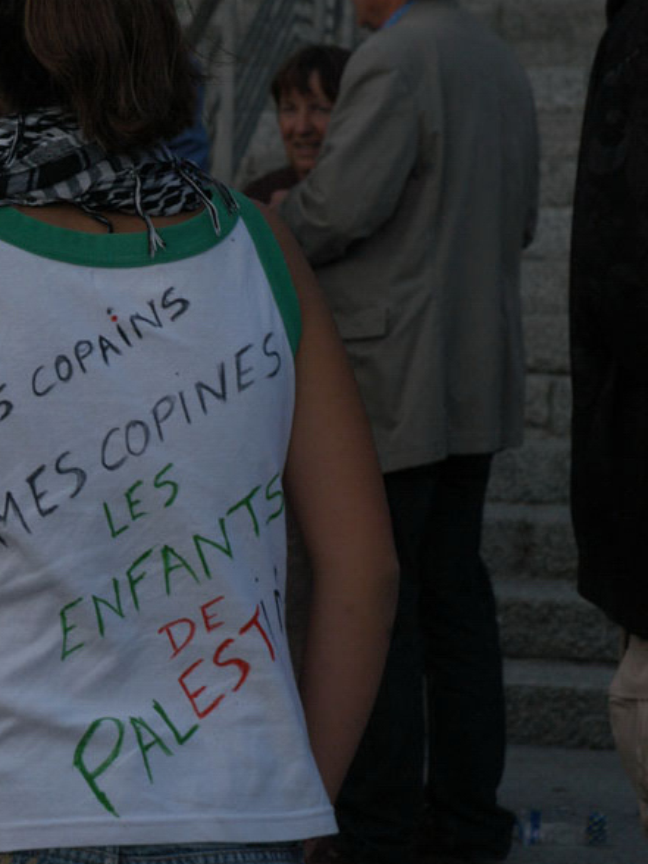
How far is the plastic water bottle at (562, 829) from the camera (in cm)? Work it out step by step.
Opposite edges: (516, 828), (607, 829)
True size ≈ 20.9 cm
Apparent size = √((607 - 516)² + (829 - 828)²) = 91 px
Focal length ≈ 2070 px
Depth = focal length × true size / apparent size = 2070 × 20.9 / 91 = 475.4 cm
